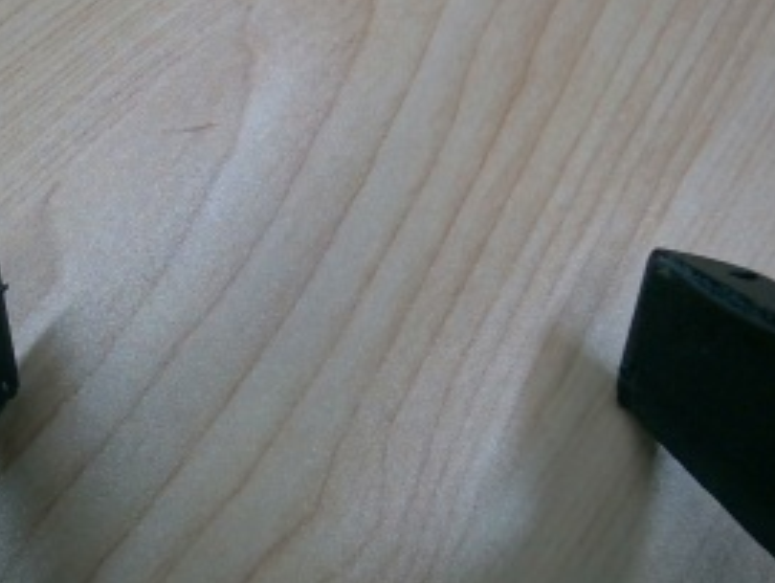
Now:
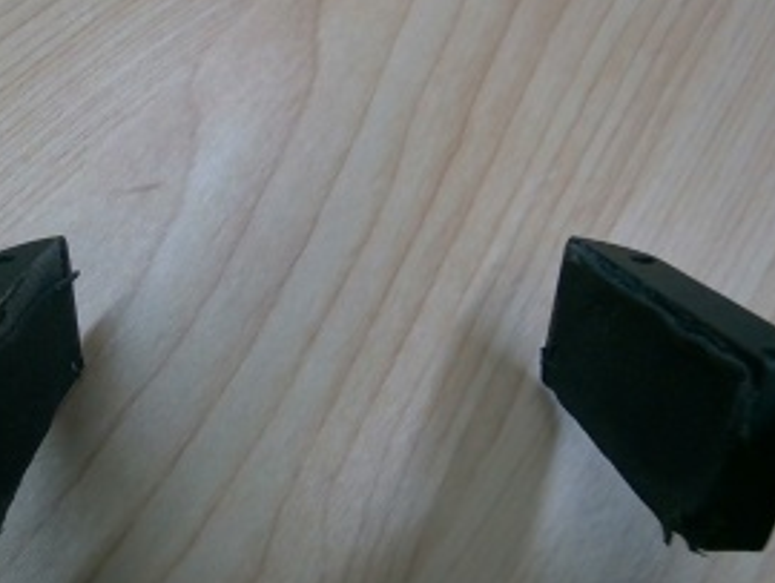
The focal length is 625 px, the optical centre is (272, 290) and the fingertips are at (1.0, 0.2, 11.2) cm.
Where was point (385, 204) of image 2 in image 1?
[444, 144]
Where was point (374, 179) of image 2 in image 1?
[433, 119]
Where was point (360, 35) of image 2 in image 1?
out of view
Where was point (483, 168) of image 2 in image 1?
[548, 108]
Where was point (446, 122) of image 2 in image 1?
[508, 63]
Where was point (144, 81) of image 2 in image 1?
[197, 23]
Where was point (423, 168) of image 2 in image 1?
[483, 109]
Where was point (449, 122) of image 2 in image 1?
[511, 63]
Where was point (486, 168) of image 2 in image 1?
[551, 108]
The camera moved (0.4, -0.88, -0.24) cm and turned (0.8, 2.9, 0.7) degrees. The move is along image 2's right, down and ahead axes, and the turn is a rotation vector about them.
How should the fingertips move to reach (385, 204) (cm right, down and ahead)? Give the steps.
Same point in image 1: (444, 144)
Lens distortion: small
Without the rotation = (444, 144) rotated by (-0.8, -2.9, -0.7) degrees = (408, 153)
Shift in y = 153 − 204 = -51 px
Pixels from centre = 153 − 290 = -137 px
Depth = (focal length × move down − pixels from centre × move ahead) ÷ shift = (625 × (-0.88) − (-137) × (-0.24)) ÷ (-51) = (-550 − 32.88) ÷ (-51) = -582.88 ÷ (-51) = 11.4 cm
Right of the camera = (x − centre x) × depth ÷ focal length = (385 − 272) × 11.4 ÷ 625 = 2.1 cm
Down from the camera = (y − centre y) × depth ÷ focal length = (204 − 290) × 11.4 ÷ 625 = -1.6 cm
From the fingertips = (right, down, depth) − fingertips = (2.1, -1.6, 11.4) − (1.0, 0.2, 11.2) = (1.1, -1.8, 0.2) cm
Between the fingers? maybe
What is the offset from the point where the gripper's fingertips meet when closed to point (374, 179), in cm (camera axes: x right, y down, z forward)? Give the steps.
Same point in image 1: (433, 119)
Lens distortion: small
Without the rotation = (433, 119) rotated by (-0.8, -2.9, -0.7) degrees = (397, 129)
Shift in y = 129 − 179 = -50 px
Pixels from centre = 129 − 290 = -161 px
Depth = (focal length × move down − pixels from centre × move ahead) ÷ shift = (625 × (-0.88) − (-161) × (-0.24)) ÷ (-50) = (-550 − 38.64) ÷ (-50) = -588.64 ÷ (-50) = 11.8 cm
Right of the camera = (x − centre x) × depth ÷ focal length = (374 − 272) × 11.8 ÷ 625 = 1.9 cm
Down from the camera = (y − centre y) × depth ÷ focal length = (179 − 290) × 11.8 ÷ 625 = -2.1 cm
From the fingertips = (right, down, depth) − fingertips = (1.9, -2.1, 11.8) − (1.0, 0.2, 11.2) = (0.9, -2.3, 0.6) cm
Between the fingers? no
